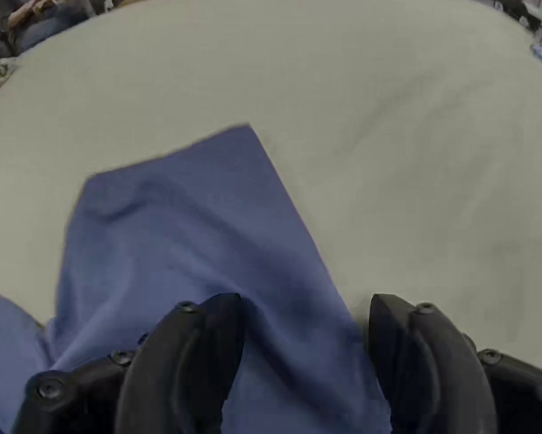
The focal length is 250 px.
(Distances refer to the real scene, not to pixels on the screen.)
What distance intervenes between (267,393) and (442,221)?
134 mm

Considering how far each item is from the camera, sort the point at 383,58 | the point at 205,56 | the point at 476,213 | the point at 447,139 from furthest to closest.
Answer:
1. the point at 205,56
2. the point at 383,58
3. the point at 447,139
4. the point at 476,213

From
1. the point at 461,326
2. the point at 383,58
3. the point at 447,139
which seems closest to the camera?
the point at 461,326

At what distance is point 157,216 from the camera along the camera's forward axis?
19.3 cm

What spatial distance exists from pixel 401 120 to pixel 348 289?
13.1cm

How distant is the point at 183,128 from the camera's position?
18.1 cm

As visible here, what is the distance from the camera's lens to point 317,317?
150 mm

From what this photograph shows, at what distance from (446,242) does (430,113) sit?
0.112 m

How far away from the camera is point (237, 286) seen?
0.548ft

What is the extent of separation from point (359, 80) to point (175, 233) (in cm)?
19.7

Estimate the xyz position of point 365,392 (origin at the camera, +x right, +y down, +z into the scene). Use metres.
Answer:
(0.053, 0.110, 0.126)

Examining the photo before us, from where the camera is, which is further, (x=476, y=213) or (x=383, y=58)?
(x=383, y=58)

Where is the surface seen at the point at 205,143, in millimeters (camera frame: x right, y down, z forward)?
(-60, -64, 218)

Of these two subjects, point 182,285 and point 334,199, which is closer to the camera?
point 334,199

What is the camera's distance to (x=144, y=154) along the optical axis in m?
0.175

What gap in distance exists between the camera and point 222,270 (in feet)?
0.565

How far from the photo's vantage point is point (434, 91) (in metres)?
0.175

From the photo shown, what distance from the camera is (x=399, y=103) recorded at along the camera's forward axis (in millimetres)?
171

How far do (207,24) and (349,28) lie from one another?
0.196 meters

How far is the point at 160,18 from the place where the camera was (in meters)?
0.329

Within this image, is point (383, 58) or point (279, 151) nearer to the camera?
point (279, 151)

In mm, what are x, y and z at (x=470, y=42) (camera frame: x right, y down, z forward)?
(278, -242, 220)

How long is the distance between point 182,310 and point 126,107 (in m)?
0.196
